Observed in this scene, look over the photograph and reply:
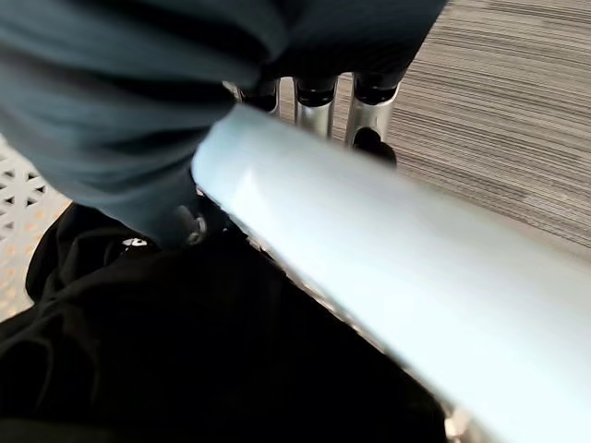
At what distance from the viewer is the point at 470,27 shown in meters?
0.690

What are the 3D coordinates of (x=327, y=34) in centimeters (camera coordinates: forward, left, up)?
(6.2, -1.0, 4.3)

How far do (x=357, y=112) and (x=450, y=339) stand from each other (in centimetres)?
8.1

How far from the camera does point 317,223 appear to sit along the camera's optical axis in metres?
0.075

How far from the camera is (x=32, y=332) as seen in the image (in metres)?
0.088

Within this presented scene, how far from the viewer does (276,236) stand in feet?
0.273

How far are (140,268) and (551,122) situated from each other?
2.567ft

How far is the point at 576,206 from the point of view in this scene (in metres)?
0.515

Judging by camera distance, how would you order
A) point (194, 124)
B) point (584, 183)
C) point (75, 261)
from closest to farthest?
point (194, 124), point (75, 261), point (584, 183)

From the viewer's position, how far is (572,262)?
6.1 cm

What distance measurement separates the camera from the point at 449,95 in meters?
0.657

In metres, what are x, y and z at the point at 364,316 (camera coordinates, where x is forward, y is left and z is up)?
(0.074, -0.021, -0.020)

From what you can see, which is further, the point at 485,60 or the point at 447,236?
the point at 485,60

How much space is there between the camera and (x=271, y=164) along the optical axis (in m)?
0.080

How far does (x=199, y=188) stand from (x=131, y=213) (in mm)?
21

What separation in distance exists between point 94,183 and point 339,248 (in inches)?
2.46

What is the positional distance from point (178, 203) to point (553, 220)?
67.2 cm

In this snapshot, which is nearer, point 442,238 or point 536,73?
point 442,238

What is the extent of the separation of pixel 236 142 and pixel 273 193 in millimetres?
19

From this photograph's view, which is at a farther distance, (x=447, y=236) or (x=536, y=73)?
(x=536, y=73)

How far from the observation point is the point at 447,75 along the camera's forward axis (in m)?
0.672

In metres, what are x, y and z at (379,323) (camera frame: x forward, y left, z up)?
(0.072, -0.024, -0.022)

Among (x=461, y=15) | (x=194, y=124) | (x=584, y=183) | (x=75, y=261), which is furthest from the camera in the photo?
(x=461, y=15)
